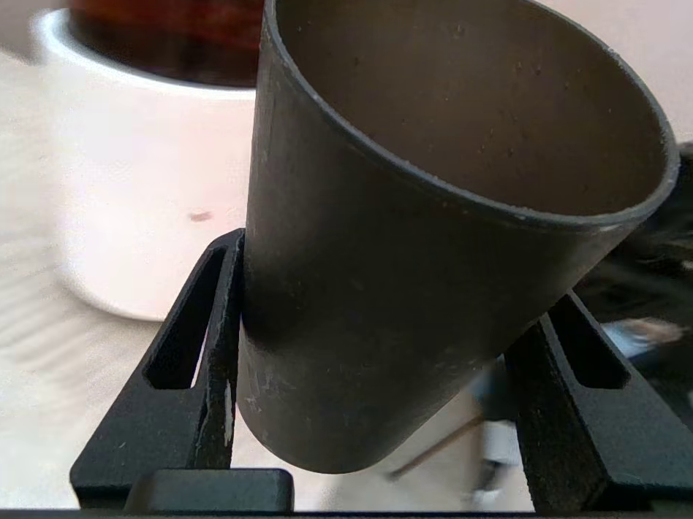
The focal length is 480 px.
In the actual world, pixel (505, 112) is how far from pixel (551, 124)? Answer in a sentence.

That's roughly 1.2 cm.

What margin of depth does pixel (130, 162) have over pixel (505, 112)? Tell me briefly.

22.5 cm behind.

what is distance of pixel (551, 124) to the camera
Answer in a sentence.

The depth is 10.9 cm.

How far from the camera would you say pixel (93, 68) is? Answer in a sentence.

I'd estimate 30.9 cm.

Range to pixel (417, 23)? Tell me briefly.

Roughly 11.2 cm from the viewpoint.

